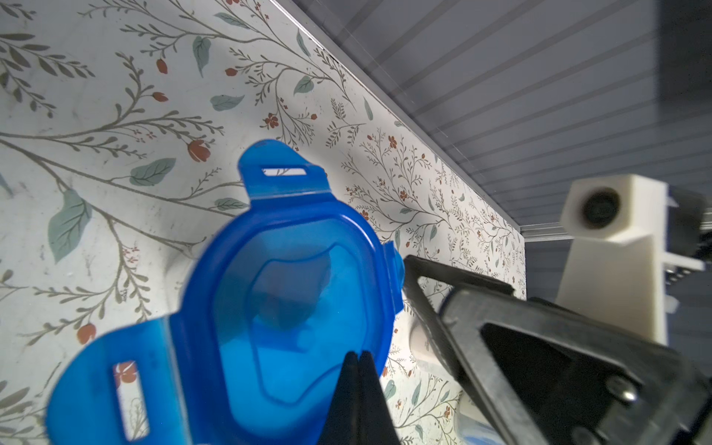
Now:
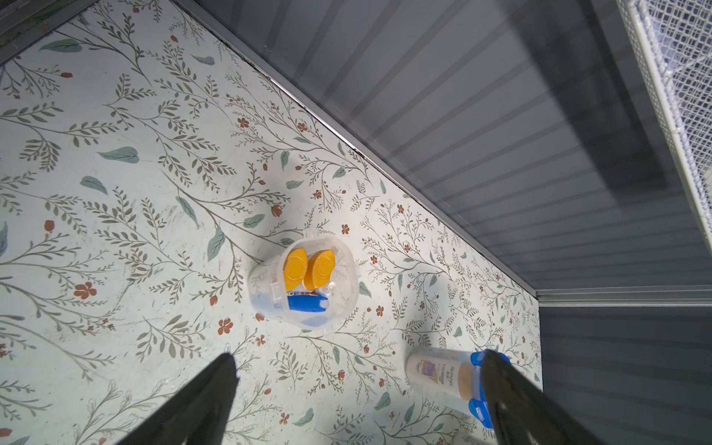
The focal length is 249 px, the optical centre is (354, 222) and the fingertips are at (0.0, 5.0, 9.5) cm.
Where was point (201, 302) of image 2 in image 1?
[55, 343]
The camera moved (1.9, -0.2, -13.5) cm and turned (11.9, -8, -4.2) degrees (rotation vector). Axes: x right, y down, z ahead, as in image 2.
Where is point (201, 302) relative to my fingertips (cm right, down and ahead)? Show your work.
Same point in image 1: (55, 343)
Lens distortion: small
Corrected for the turn = (55, 343) rotated by (-11.9, 8, 4.2) degrees = (93, 368)
Parallax in x = 93 − 201 = -108 px
Pixels from centre = 93 − 354 = -261 px
Depth = (focal length × move right − pixels from centre × move ahead) ÷ parallax = (249 × 1.9 − (-261) × (-13.5)) ÷ (-108) = (473.1 − 3523.5) ÷ (-108) = -3050.4 ÷ (-108) = 28.2 cm
Right of the camera ≈ -17.4 cm
Down from the camera ≈ 8.5 cm
Offset = (right, down, depth) − fingertips = (-17.4, 8.5, 28.2) − (0.0, 5.0, 9.5) = (-17.4, 3.5, 18.7) cm
Between the fingers? no
